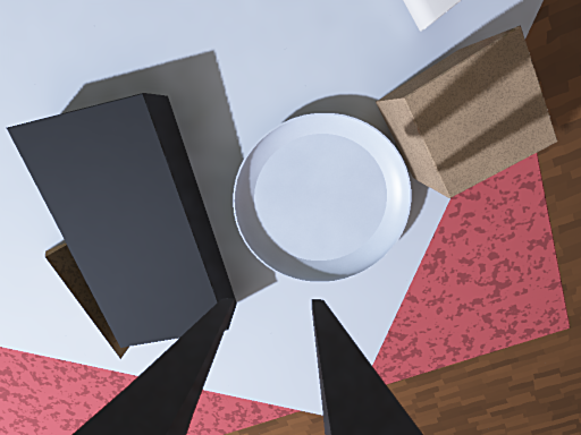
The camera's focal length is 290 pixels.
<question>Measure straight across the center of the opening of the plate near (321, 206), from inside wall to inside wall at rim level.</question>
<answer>roughly 14.6 cm</answer>
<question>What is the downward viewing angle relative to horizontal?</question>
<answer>roughly 70°</answer>
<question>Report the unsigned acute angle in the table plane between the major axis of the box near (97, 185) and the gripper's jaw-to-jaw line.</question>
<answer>roughly 77°</answer>
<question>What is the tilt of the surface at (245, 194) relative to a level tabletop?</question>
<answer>roughly 33°</answer>
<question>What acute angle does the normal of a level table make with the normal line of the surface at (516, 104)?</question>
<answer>roughly 0°</answer>
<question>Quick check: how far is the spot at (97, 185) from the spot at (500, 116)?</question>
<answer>roughly 27.8 cm</answer>
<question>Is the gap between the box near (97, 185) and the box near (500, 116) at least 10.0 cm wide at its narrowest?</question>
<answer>yes</answer>
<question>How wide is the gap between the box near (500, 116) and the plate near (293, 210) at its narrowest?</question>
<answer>roughly 0.5 cm</answer>
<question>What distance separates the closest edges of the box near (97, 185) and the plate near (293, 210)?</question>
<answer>roughly 2.9 cm</answer>
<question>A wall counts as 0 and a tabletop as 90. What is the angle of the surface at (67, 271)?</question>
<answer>roughly 0°</answer>
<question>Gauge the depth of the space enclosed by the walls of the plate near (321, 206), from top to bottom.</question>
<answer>roughly 1.3 cm</answer>
